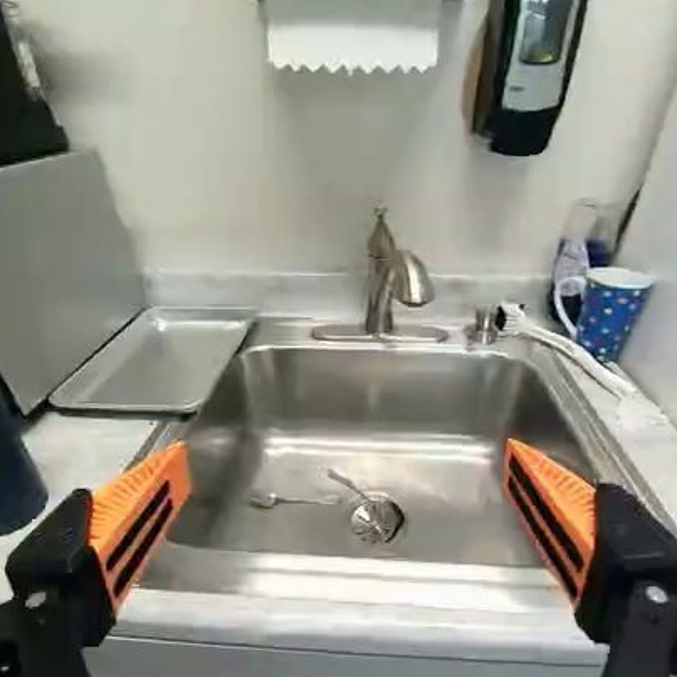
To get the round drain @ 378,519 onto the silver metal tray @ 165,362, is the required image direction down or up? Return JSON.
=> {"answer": "up"}
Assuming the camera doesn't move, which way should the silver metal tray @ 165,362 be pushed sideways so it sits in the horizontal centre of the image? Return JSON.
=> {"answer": "right"}
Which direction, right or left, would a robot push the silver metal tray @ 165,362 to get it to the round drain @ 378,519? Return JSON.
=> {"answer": "right"}
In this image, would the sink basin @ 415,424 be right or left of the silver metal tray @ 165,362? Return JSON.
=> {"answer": "right"}
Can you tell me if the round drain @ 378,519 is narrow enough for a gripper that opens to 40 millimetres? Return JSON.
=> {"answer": false}
